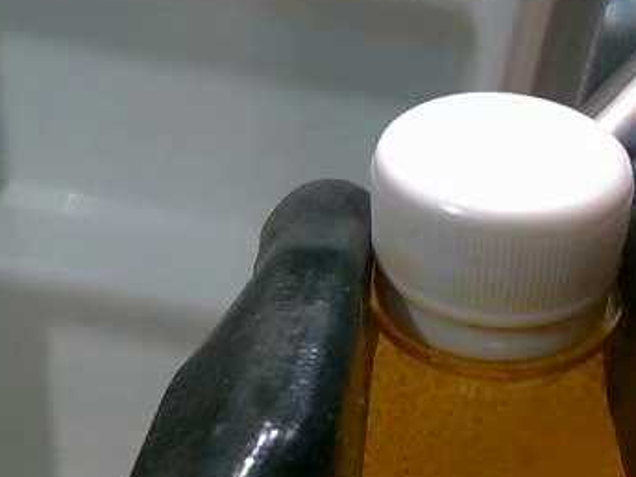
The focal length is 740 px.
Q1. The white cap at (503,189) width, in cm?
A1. For the white cap at (503,189), the width is 2.5 cm.

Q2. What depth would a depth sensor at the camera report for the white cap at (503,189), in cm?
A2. The depth of the white cap at (503,189) is 7.1 cm.

